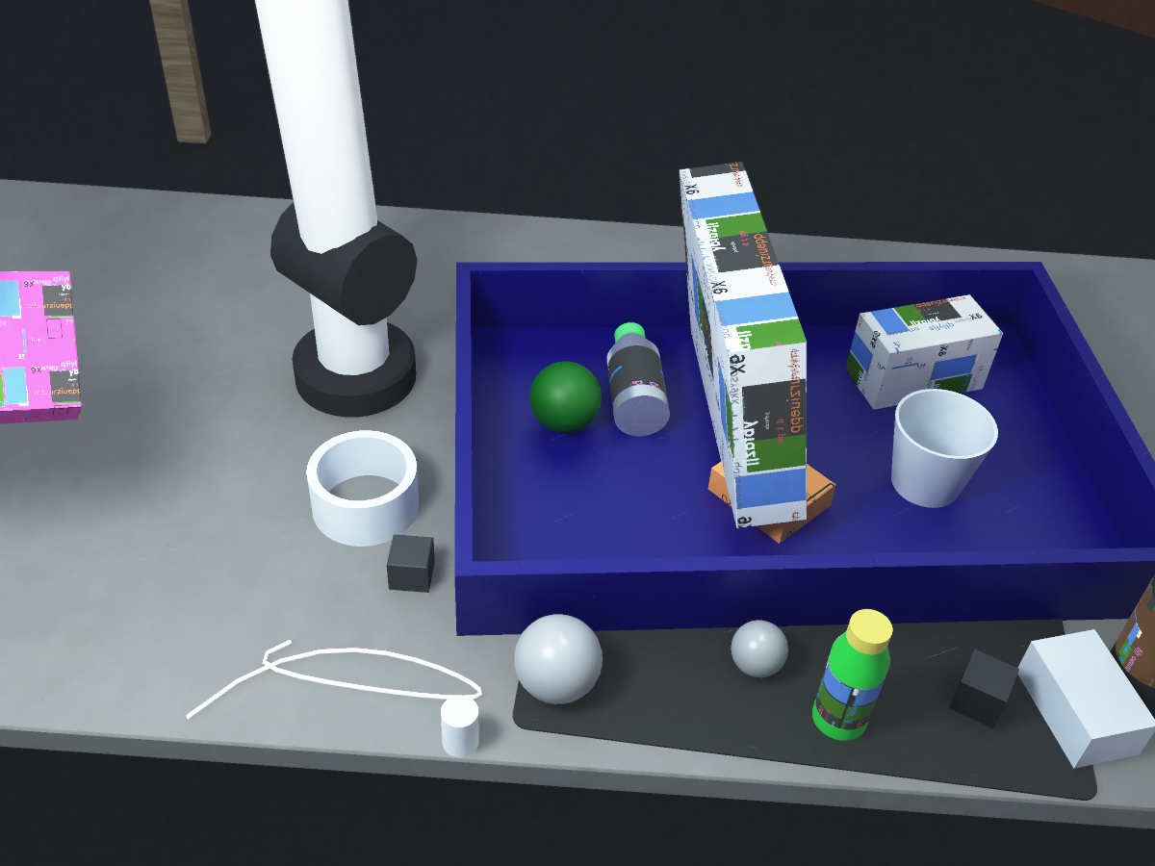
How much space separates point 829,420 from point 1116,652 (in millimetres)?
343

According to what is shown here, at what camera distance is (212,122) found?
276.6cm

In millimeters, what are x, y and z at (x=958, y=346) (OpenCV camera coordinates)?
(363, -82, 1174)

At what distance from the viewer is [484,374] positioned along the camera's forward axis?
1211 mm

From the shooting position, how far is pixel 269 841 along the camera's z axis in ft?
5.055

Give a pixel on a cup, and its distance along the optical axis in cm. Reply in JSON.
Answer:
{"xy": [942, 434], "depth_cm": 113.2}

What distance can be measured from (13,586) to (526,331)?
0.533 meters

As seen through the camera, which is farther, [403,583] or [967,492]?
[967,492]

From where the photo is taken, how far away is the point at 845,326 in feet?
4.243

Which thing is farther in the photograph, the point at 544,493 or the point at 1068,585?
the point at 544,493

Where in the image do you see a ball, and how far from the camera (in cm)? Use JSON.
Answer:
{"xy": [759, 649], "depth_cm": 94.1}

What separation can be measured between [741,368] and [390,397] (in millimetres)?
378

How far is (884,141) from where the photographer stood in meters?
2.846

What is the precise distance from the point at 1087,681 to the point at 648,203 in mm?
1828

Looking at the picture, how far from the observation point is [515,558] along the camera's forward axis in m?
1.044

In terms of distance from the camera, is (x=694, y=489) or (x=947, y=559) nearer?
(x=947, y=559)

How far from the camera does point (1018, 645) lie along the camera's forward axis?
1.005 meters

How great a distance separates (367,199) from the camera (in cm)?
104.0

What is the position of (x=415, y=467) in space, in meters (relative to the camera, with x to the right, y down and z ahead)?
(-0.138, 0.029, 1.053)
